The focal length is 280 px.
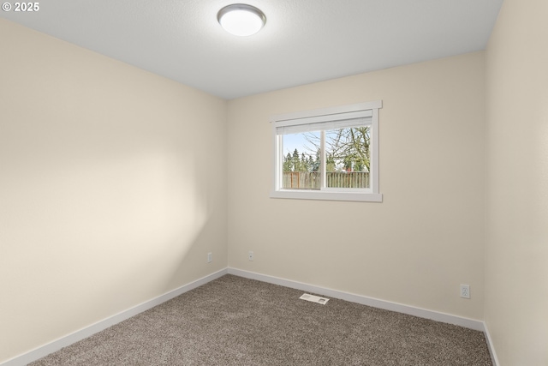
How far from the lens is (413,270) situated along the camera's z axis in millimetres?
2793

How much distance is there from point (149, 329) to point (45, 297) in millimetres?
857

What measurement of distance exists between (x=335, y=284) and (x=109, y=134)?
280 centimetres

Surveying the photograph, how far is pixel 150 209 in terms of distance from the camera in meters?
3.02

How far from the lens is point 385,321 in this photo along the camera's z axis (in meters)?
2.68

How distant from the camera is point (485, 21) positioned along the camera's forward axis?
6.63 ft

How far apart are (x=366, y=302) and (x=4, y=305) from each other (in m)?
3.08

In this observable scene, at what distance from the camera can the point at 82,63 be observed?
2420mm

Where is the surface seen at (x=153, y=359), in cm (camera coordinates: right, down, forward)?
(-90, 132, 213)

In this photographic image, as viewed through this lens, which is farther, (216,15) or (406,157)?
(406,157)

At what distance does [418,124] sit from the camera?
275 centimetres

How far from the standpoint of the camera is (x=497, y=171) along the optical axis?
2.01 metres

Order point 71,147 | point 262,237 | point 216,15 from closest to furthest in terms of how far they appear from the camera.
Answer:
point 216,15 → point 71,147 → point 262,237

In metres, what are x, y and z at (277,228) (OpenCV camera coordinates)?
(0.05, 0.58, 3.64)

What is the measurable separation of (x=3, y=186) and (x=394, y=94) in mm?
3340

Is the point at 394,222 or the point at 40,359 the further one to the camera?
the point at 394,222

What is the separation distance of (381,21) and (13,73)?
265 cm

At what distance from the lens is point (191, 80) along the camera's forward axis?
3234 mm

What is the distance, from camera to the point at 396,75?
2852mm

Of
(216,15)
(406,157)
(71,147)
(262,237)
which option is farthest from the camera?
(262,237)

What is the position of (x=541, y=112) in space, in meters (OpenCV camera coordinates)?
(1.11, -0.29, 1.18)

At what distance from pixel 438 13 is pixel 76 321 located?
12.0 ft
